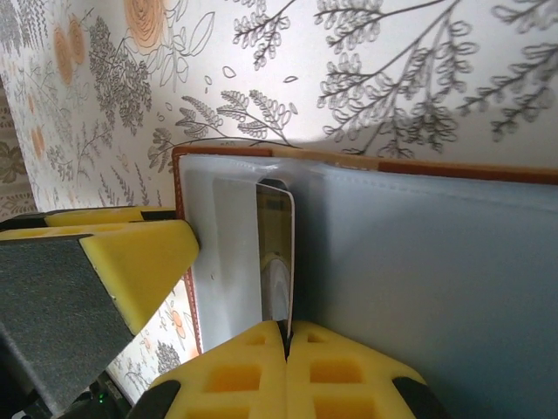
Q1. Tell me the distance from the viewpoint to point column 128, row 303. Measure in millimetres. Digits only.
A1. 108

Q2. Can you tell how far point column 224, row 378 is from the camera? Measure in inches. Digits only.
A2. 3

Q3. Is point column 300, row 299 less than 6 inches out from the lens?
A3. Yep.

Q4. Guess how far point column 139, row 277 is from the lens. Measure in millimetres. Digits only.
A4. 112

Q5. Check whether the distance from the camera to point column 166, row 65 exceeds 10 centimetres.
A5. Yep.

